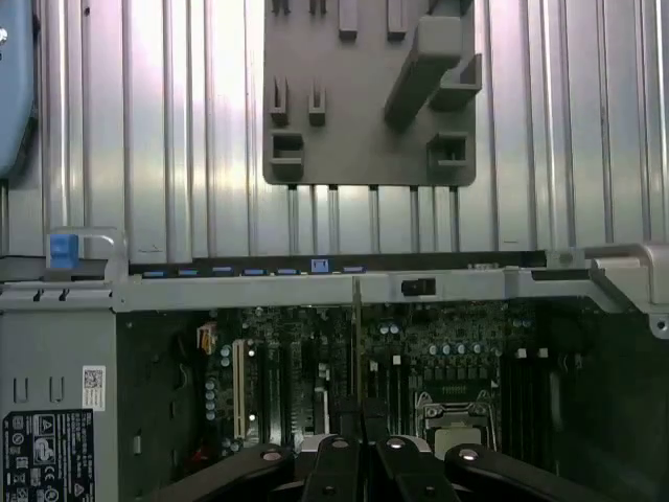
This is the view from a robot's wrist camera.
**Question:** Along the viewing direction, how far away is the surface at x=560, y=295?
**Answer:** ~0.254 m

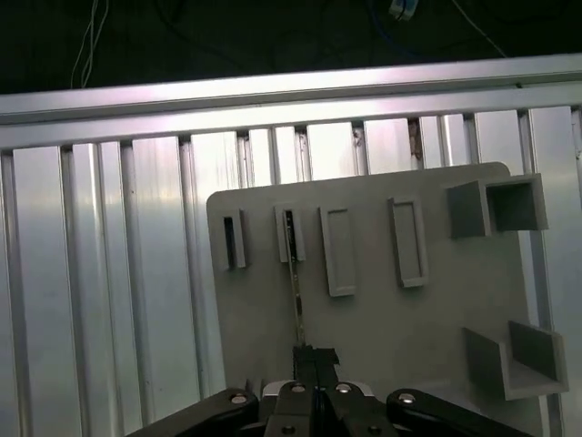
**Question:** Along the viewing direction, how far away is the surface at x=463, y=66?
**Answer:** ~0.253 m

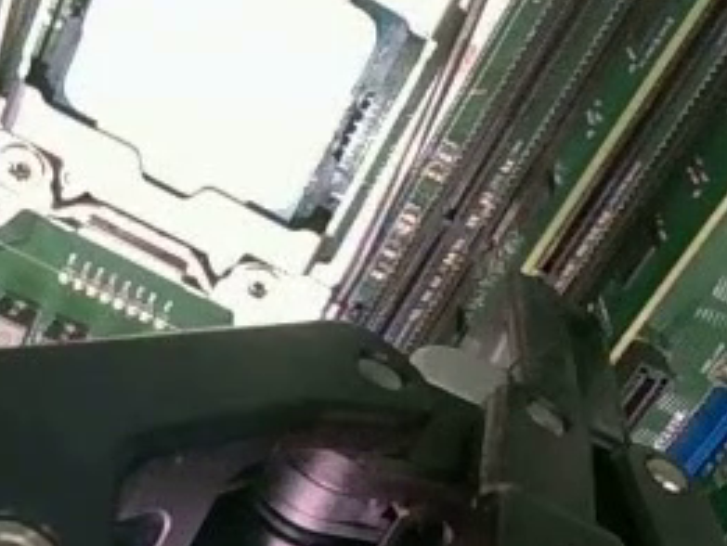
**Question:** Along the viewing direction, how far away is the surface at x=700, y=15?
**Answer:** ~0.182 m

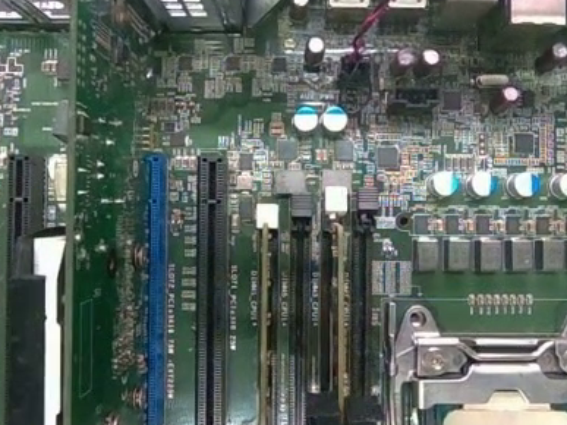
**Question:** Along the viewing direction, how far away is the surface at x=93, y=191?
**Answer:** ~0.134 m

